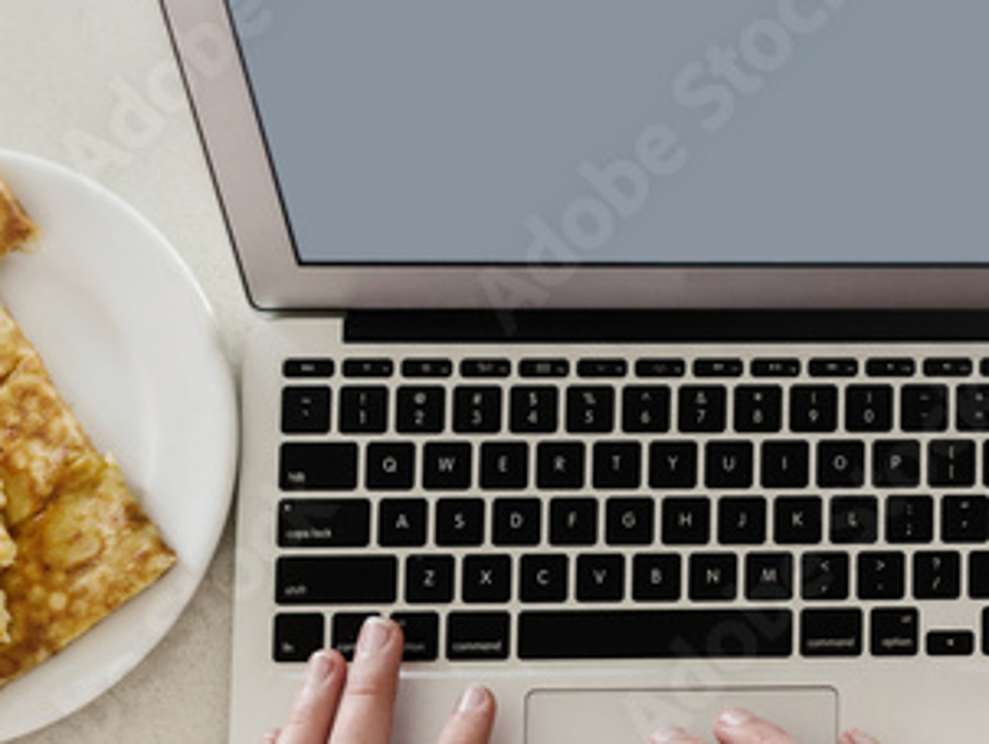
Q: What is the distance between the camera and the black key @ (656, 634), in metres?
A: About 0.751 metres
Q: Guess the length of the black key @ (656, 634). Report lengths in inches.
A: About 3.6 inches
